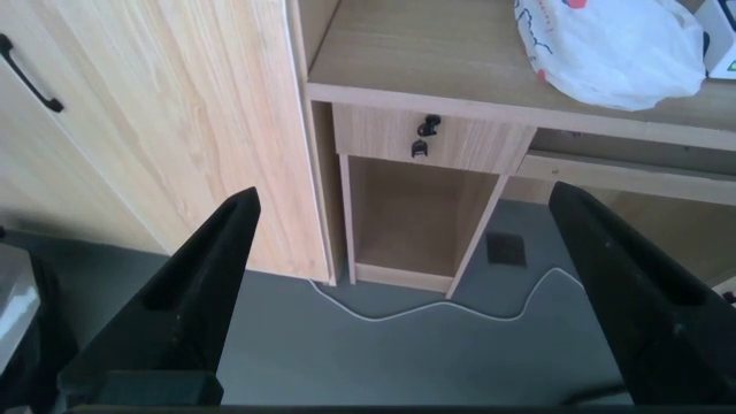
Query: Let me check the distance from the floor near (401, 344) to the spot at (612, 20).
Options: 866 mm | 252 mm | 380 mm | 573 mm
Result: 866 mm
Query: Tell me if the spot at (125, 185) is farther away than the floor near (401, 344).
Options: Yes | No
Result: No
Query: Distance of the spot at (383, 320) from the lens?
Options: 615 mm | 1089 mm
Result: 1089 mm
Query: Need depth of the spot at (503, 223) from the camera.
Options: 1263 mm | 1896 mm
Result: 1263 mm
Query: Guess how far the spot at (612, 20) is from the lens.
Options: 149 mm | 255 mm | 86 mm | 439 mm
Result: 439 mm
